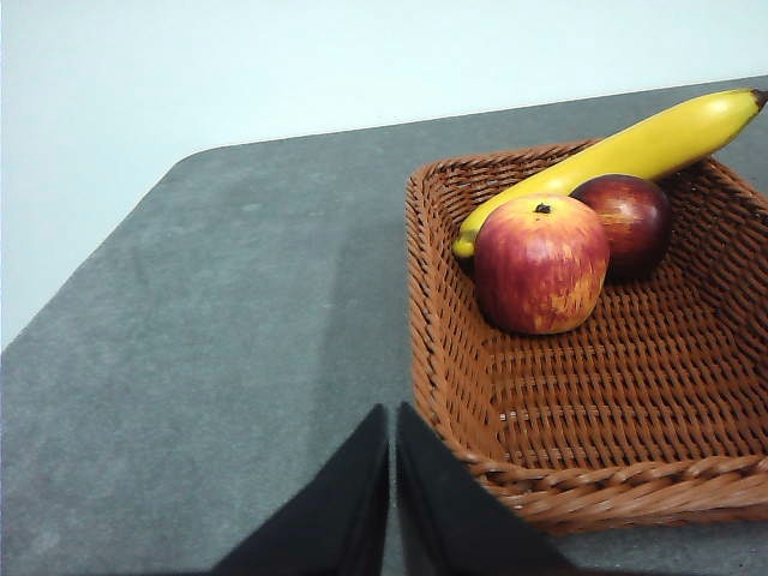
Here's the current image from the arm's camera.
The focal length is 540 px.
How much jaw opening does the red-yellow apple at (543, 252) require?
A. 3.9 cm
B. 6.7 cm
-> B
